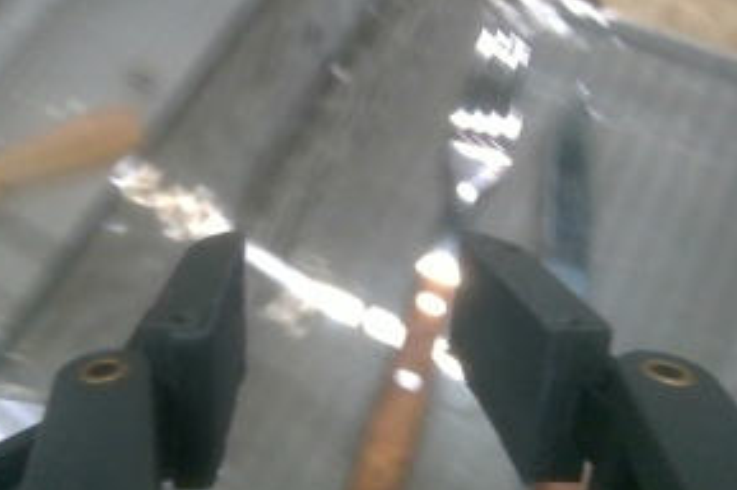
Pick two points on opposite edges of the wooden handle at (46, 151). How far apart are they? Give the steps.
Physical span: about 1.8 cm
Opposite edges: (41, 134), (54, 175)
Apparent span = sqrt((54 - 41)^2 + (175 - 134)^2) = 43 px
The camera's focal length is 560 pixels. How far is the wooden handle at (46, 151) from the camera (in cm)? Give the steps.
Depth = focal length * physical span / apparent span = 560 * 1.8 / 43 = 23.4 cm
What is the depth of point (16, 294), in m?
0.224
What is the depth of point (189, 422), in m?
0.072
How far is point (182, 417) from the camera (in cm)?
7.2
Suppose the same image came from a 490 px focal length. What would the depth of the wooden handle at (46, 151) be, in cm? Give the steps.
Depth = focal length * physical span / apparent span = 490 * 1.8 / 43 = 20.5 cm
